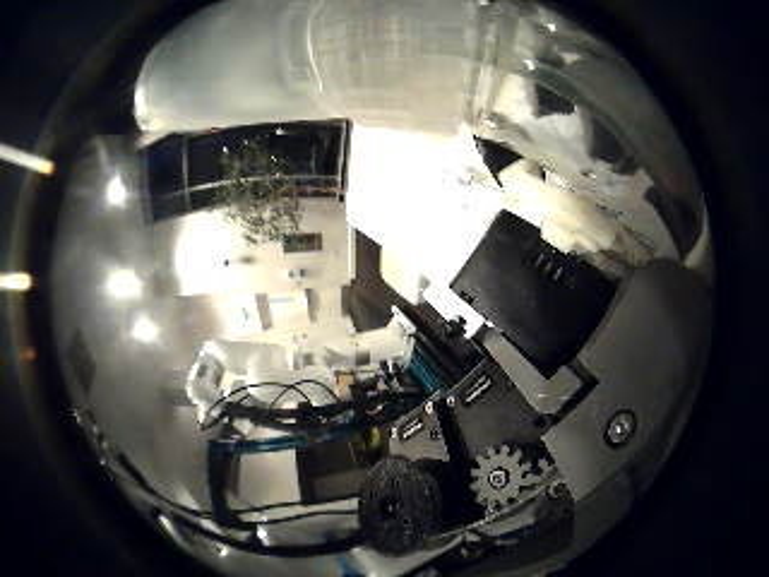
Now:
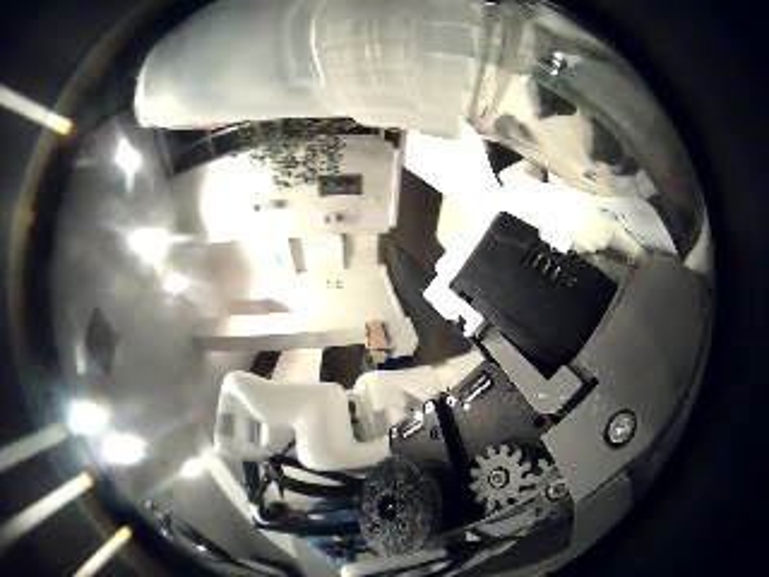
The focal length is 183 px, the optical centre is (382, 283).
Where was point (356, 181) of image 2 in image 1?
[317, 238]
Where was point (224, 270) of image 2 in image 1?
[195, 326]
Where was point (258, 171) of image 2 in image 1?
[229, 228]
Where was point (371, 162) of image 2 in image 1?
[329, 221]
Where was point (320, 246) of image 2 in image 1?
[286, 301]
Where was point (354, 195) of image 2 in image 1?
[315, 252]
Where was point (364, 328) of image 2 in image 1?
[332, 377]
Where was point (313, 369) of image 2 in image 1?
hidden
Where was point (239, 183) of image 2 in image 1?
[211, 239]
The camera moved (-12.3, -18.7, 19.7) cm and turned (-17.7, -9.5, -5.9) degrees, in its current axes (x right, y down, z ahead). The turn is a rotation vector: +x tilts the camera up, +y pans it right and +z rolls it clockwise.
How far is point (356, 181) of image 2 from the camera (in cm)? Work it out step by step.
In image 1: (317, 238)
Lens distortion: too large to triangulate
Depth ~ 269.8 cm
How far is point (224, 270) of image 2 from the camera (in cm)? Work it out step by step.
In image 1: (195, 326)
Lens distortion: too large to triangulate
Depth ~ 318.9 cm
